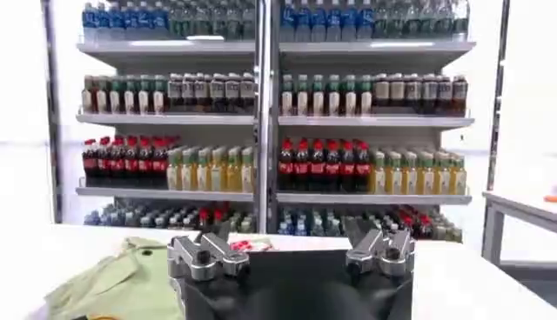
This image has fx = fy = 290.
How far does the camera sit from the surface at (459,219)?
179 cm.
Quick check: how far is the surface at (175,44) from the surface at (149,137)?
51 cm.
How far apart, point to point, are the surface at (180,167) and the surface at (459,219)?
168 cm.
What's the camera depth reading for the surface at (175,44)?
139 cm.
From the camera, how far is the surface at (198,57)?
150 cm.
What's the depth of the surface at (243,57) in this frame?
149 cm.
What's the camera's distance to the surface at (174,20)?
138 cm.
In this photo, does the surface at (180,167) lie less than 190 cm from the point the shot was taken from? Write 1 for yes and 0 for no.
1
